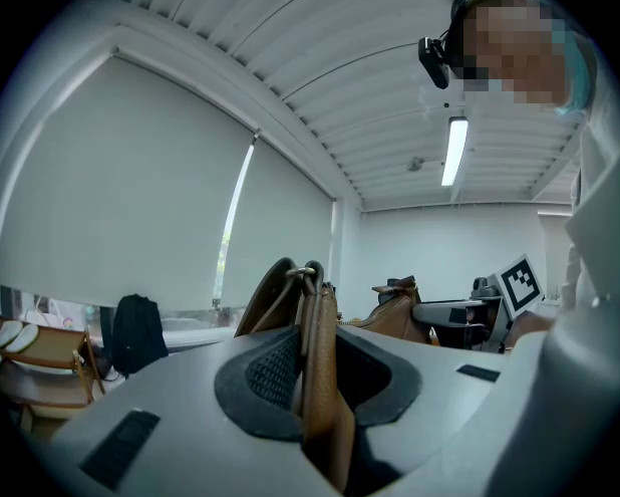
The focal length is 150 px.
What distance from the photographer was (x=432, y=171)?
1920 mm

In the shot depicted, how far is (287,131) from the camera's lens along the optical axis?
1.504m

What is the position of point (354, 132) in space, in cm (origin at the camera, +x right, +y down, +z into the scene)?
(56.3, -149.4, 161.7)

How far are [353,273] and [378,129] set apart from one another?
96.37 inches

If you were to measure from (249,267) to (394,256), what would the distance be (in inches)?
108.34

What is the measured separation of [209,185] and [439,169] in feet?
10.175

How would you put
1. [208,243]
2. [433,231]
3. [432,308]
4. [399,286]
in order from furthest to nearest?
[433,231] → [208,243] → [399,286] → [432,308]

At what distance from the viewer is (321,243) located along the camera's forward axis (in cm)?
239.3

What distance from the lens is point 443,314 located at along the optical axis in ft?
0.488

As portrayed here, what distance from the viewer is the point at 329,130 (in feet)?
5.400

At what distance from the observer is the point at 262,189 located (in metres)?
1.496

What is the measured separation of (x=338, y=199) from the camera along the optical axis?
9.121 feet

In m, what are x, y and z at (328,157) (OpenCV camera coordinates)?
(0.278, -1.397, 2.100)

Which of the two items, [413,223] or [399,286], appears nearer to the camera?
[399,286]

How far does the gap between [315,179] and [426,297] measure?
2.923m

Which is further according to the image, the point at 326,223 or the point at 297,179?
the point at 326,223

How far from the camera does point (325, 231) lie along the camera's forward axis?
2.506 metres

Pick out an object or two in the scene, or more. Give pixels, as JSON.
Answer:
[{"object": "brown leather", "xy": [318, 382]}]
